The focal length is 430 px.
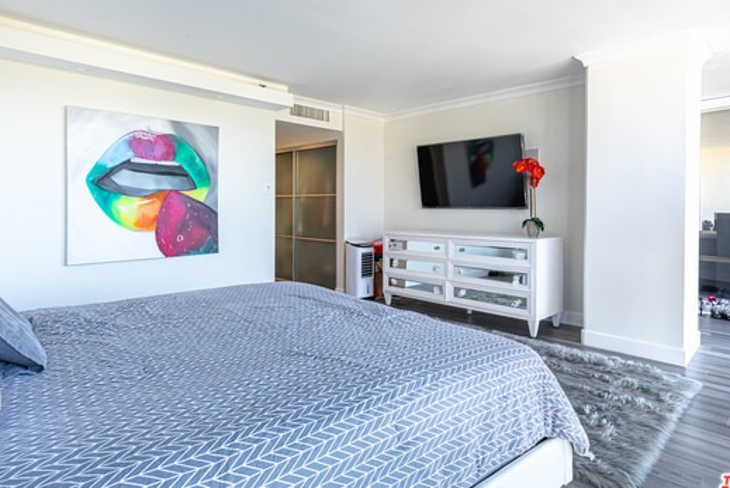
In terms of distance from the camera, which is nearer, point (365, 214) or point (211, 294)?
point (211, 294)

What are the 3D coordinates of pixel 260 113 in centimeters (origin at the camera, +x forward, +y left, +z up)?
(444, 111, 139)

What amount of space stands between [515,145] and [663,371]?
2.44 meters

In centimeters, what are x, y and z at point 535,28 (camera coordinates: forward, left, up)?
(311, -122, 155)

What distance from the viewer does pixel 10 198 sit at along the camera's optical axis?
9.84 ft

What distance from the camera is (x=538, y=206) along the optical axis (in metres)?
4.65

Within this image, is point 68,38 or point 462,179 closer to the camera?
point 68,38

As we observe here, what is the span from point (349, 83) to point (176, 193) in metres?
2.05

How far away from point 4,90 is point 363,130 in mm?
3805

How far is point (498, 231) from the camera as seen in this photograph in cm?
489

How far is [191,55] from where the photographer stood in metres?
3.53

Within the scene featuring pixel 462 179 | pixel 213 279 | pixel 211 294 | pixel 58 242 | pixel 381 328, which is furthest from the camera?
pixel 462 179

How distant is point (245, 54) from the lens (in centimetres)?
350

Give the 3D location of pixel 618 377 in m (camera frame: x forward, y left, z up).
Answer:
(3.05, -1.70, -0.90)

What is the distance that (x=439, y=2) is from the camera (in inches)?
105

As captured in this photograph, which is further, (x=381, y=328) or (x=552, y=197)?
(x=552, y=197)

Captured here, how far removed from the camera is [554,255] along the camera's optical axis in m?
4.24

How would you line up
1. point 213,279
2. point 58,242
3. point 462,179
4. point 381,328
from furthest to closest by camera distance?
point 462,179, point 213,279, point 58,242, point 381,328

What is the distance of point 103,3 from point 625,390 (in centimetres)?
410

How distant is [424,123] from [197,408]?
4.97 metres

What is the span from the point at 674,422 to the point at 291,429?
2.41 metres

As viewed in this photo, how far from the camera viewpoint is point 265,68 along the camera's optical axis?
12.7 feet

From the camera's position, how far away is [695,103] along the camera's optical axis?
3470mm
